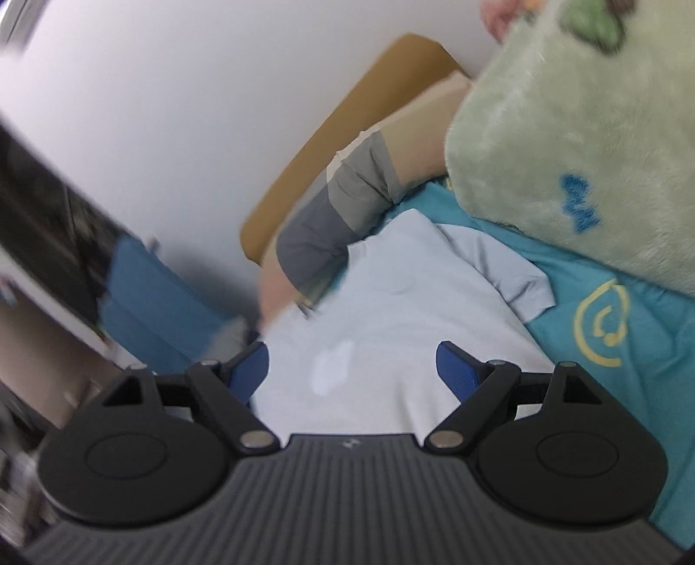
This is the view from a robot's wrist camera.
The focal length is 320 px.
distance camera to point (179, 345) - 43.0 in
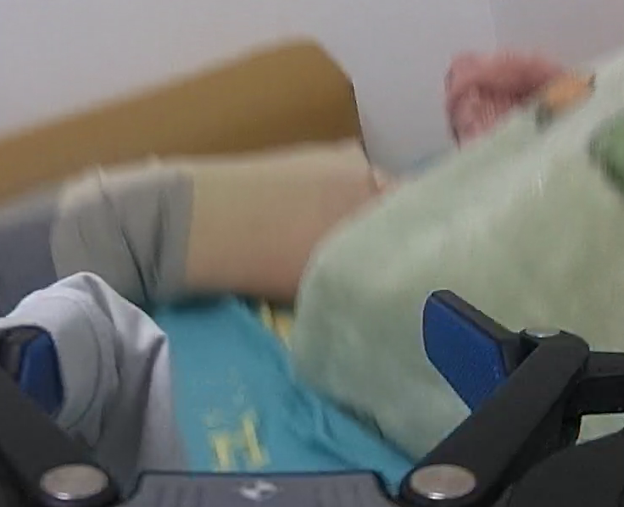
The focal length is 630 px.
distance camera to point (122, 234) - 23.7 in
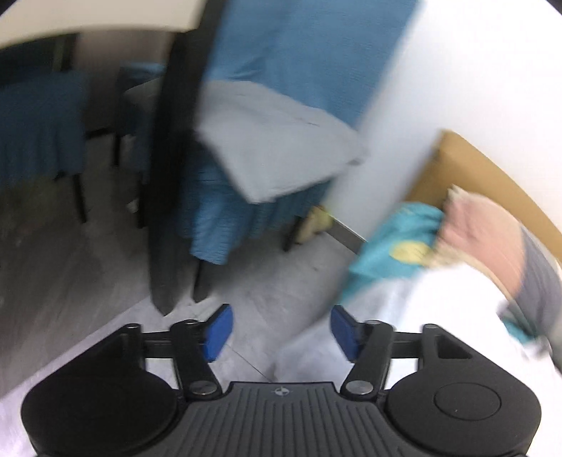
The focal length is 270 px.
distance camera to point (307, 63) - 23.6 in
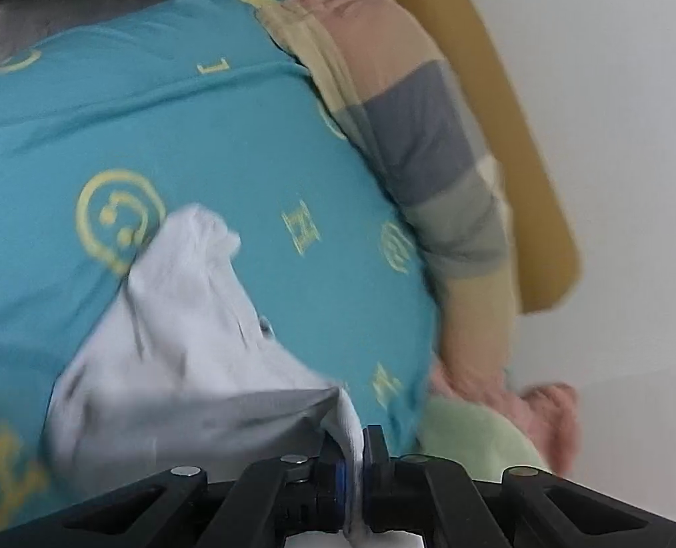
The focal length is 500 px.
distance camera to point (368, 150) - 24.4 in
